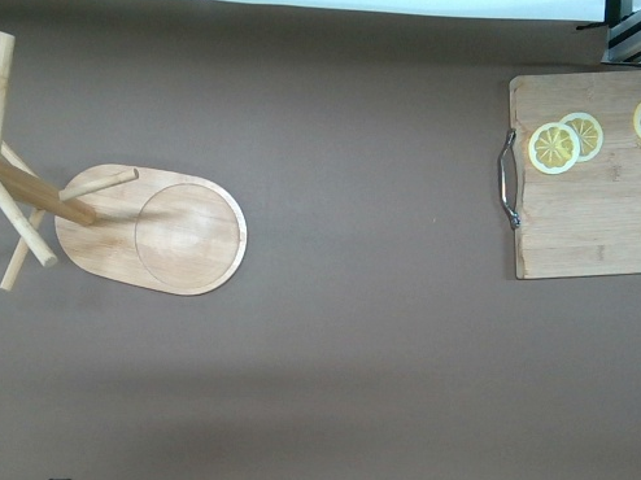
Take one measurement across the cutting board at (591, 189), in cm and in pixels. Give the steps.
True size ≈ 23.4 cm
Opposite edges: (587, 73), (595, 274)
Size in pixels = sqrt((595 - 587)^2 + (274 - 73)^2) = 201 px
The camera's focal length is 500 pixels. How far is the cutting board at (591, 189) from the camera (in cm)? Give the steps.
Depth = focal length * true size / size in pixels = 500 * 23.4 / 201 = 58.2 cm
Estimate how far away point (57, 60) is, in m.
0.569
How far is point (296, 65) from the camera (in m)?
0.581
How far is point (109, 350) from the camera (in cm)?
58.7
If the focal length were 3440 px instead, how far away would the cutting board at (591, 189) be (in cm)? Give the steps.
Depth = focal length * true size / size in pixels = 3440 * 23.4 / 201 = 400.5 cm
